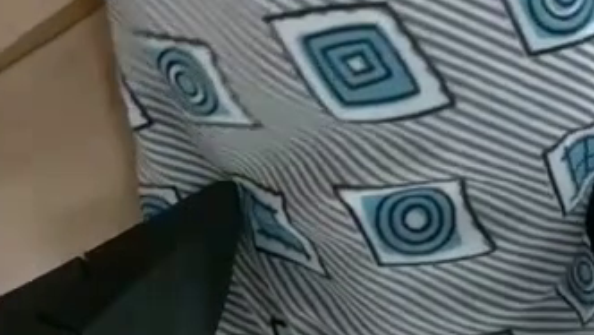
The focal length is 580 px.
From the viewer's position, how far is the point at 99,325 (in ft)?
0.215

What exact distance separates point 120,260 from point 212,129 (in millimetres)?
25

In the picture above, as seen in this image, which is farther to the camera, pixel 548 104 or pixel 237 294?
pixel 237 294

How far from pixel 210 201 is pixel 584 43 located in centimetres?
6.3

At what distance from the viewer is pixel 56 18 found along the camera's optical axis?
10.1 centimetres

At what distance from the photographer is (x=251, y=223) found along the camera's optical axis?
103mm

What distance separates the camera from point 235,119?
91 mm

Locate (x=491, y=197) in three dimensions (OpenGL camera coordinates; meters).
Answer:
(0.031, -0.005, -0.089)

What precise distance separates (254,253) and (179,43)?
39 mm

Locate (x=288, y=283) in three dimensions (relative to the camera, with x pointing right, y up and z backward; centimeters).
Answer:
(-0.1, -2.0, -10.5)

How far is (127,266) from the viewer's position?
7.6cm

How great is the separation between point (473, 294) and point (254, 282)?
0.127 feet

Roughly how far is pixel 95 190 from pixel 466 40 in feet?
0.243

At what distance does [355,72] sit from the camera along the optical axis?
8.2 cm

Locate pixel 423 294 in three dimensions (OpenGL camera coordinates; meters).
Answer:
(0.022, -0.021, -0.099)

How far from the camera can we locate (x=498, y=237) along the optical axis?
92 millimetres

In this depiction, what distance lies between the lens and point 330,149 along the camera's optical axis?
88 mm

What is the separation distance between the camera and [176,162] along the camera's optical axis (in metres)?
0.105

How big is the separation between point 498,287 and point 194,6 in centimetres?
6.6

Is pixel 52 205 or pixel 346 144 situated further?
pixel 52 205
